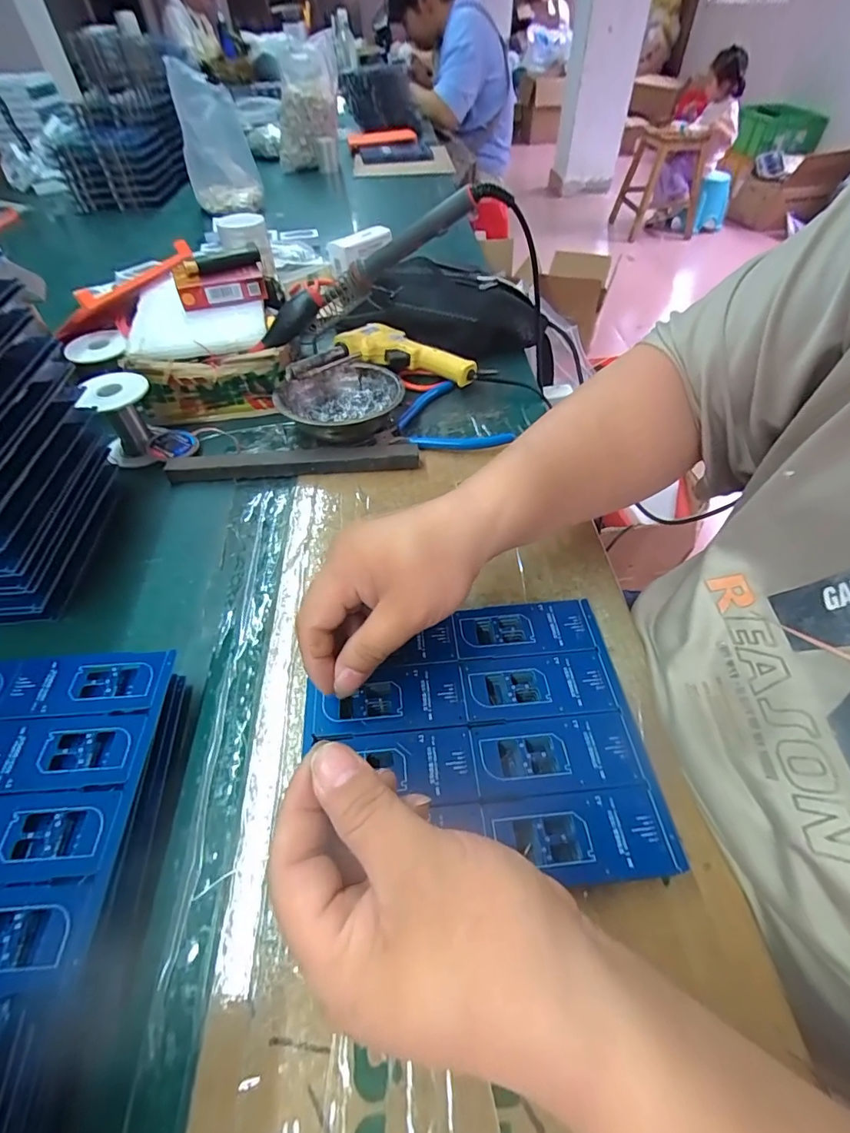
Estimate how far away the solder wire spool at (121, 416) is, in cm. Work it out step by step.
Endpoints: (120, 371), (120, 467)
True span ≈ 9.3 cm
Span in pixels = 467 - 371 = 96 px
Focal length ≈ 470 px
Depth = focal length × true span / span in pixels = 470 × 9.3 / 96 = 45.5 cm
